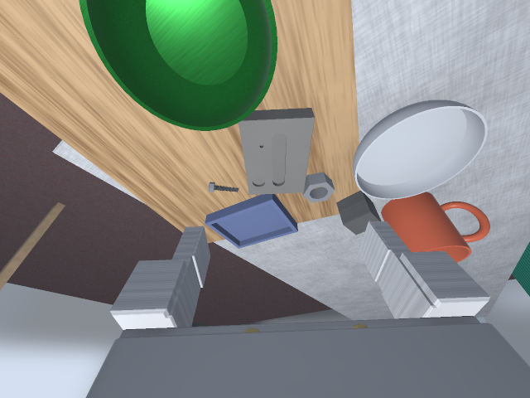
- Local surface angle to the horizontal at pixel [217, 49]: 0°
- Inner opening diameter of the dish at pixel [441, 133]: 13.0 centimeters
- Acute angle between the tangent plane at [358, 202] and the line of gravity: 0°
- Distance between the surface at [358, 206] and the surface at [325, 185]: 7.0 centimeters
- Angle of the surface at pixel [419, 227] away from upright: 0°
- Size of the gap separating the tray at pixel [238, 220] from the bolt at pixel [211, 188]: 2.8 centimeters
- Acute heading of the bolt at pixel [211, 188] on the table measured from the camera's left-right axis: 10°
